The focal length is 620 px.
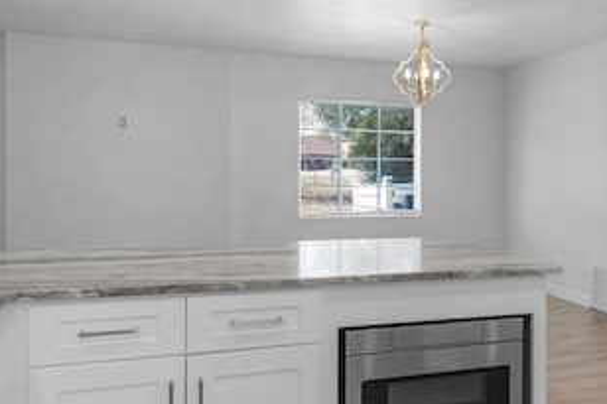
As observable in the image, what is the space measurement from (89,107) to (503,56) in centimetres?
429

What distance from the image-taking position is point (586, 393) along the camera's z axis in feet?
11.9

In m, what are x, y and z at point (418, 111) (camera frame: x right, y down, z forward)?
(1.39, -1.08, 7.23)

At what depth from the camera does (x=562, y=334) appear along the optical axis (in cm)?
498

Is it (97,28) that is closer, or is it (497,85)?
(97,28)

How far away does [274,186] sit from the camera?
675cm

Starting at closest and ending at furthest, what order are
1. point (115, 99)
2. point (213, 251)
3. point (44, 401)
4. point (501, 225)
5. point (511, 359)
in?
point (44, 401) → point (511, 359) → point (213, 251) → point (115, 99) → point (501, 225)

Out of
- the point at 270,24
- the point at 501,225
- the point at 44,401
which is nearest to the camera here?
the point at 44,401

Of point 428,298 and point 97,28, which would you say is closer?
point 428,298

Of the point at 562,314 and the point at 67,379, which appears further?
the point at 562,314

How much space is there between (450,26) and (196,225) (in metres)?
3.23

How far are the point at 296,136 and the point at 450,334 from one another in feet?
15.9

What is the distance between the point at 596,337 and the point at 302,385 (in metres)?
3.67

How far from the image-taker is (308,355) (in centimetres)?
203

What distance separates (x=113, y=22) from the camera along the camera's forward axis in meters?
5.50

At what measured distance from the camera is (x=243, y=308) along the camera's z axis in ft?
6.49

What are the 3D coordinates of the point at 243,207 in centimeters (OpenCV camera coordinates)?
(-61, 5, 669)

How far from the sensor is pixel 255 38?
233 inches

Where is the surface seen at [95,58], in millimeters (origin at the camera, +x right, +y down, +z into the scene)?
(-1988, -1410, 6268)

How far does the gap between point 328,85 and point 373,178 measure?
1.21 meters

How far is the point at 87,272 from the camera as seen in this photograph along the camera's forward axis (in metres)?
2.11

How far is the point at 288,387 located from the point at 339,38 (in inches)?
171

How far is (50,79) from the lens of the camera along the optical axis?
6193 millimetres
